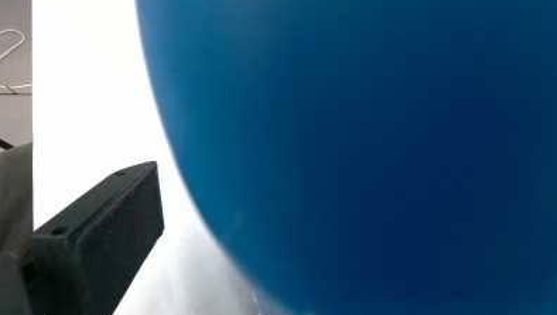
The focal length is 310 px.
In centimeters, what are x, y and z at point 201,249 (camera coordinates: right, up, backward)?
(-4.2, -5.0, -16.6)

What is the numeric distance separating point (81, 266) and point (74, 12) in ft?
1.121

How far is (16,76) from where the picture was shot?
49.27 inches

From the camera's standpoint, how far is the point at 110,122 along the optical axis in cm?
22.0

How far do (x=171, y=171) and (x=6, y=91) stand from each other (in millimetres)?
1460

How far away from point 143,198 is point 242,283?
9.1 cm

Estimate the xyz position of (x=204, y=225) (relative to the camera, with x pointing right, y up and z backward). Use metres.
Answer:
(-0.042, -0.038, -0.174)

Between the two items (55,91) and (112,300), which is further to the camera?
(55,91)

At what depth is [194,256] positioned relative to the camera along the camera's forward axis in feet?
0.538

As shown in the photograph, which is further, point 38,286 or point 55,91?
point 55,91

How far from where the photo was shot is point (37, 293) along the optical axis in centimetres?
5.6

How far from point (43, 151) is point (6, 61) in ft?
5.114

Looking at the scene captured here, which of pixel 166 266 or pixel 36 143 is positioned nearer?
pixel 166 266

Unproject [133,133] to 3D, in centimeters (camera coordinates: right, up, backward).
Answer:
(-10.1, 1.7, -21.3)

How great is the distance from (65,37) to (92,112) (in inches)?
4.41

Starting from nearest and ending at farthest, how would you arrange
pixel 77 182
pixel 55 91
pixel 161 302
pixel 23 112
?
pixel 161 302
pixel 77 182
pixel 55 91
pixel 23 112

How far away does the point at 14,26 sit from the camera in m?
1.454

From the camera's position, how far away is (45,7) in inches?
12.25

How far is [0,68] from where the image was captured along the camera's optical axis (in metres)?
1.286

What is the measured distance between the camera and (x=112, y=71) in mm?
251

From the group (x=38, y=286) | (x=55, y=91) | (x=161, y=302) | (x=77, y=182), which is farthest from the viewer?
(x=55, y=91)

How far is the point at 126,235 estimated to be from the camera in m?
0.075

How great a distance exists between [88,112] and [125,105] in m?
0.027
